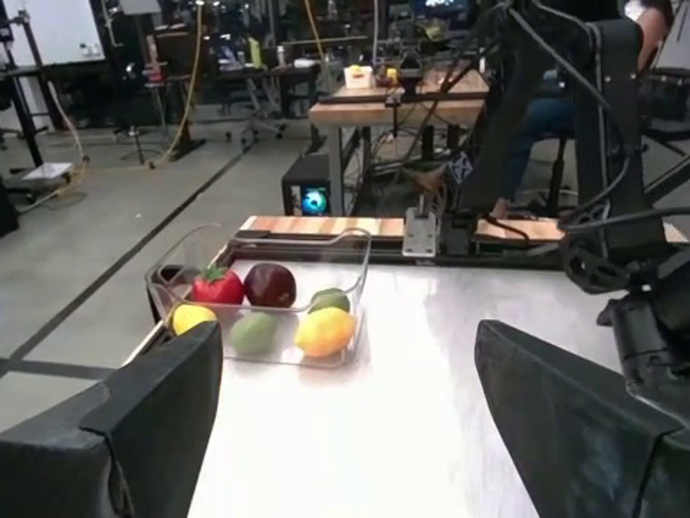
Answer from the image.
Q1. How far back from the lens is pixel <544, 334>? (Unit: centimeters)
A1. 58.3 cm

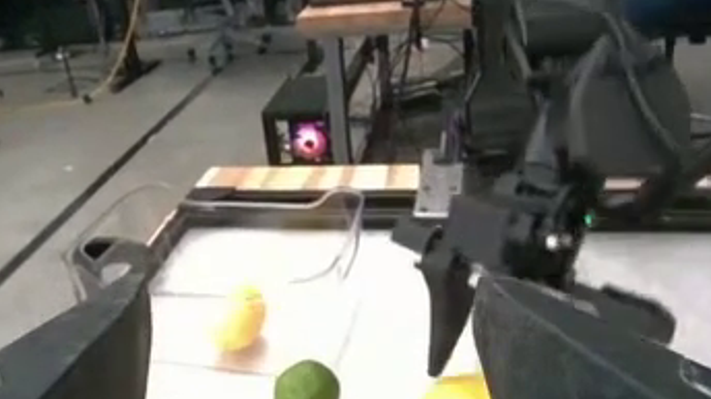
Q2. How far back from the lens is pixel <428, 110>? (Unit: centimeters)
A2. 314.5 cm

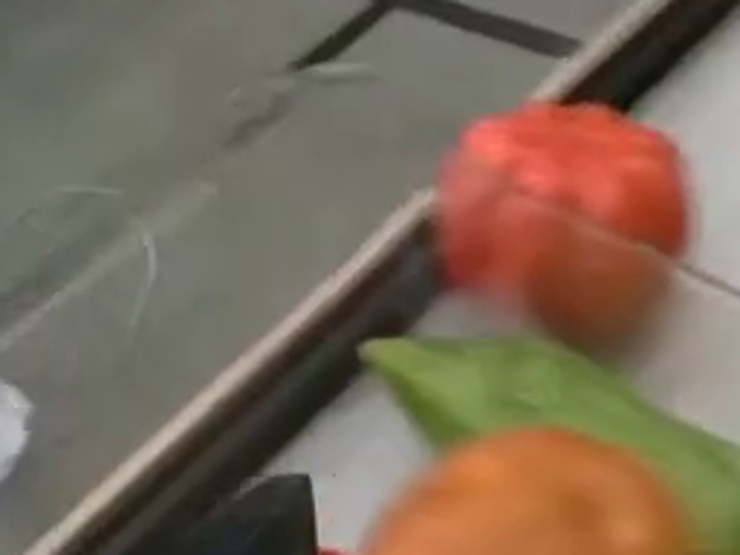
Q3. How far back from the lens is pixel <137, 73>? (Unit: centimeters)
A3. 219.3 cm

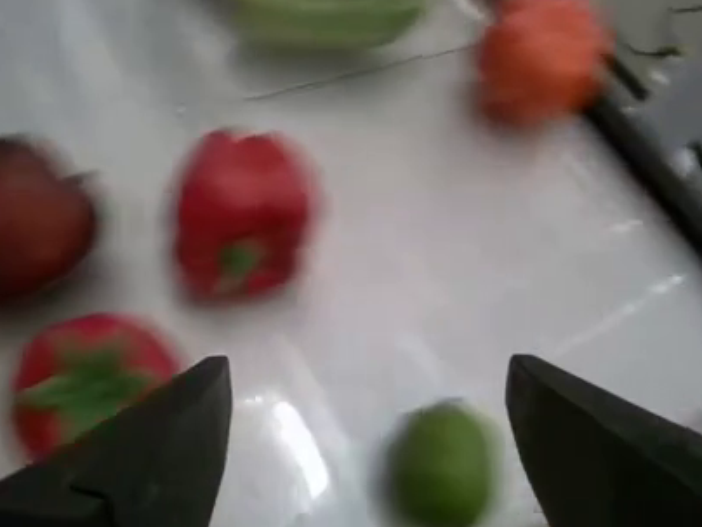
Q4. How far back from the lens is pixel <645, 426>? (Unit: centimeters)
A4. 7.7 cm

